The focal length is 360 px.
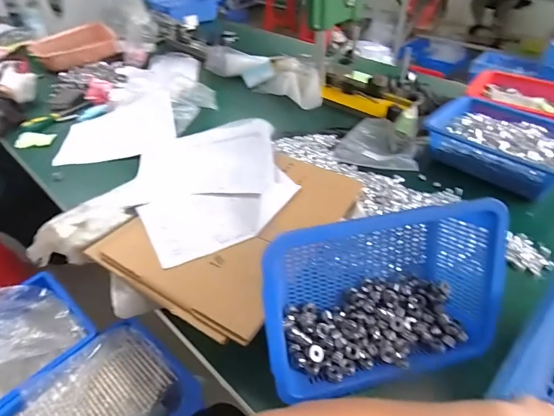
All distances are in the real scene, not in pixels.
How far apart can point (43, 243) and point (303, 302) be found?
48.5 centimetres

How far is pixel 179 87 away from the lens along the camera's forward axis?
3.369 ft

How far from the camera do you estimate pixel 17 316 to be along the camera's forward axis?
0.865 meters

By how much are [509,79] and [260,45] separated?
1021 mm

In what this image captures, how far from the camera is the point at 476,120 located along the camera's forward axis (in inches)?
34.50

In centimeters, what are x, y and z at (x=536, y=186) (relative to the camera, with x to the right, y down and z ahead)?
(52.0, -4.2, 71.8)

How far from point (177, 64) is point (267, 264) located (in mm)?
1133

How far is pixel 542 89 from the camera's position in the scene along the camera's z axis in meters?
1.016

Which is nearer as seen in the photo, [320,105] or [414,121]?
[414,121]

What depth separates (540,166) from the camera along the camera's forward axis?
2.392 feet

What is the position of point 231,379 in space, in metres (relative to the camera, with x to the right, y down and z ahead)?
(-0.062, 0.235, 0.491)

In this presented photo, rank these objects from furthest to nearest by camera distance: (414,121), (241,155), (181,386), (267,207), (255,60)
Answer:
(255,60) → (414,121) → (181,386) → (241,155) → (267,207)

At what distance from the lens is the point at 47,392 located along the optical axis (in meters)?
0.773

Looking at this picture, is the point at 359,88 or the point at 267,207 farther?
the point at 359,88

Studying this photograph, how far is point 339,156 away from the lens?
84.7 centimetres

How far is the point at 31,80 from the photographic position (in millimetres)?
1050

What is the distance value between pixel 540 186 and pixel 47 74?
1.530 m

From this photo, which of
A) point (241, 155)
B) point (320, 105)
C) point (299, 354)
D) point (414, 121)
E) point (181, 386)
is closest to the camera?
point (299, 354)

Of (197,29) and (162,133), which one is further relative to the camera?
(197,29)

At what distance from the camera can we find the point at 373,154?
32.93 inches

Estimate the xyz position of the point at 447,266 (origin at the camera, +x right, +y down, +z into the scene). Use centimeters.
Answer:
(24.9, 8.5, 52.1)

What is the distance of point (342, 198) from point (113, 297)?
432 millimetres

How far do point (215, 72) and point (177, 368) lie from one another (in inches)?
37.76
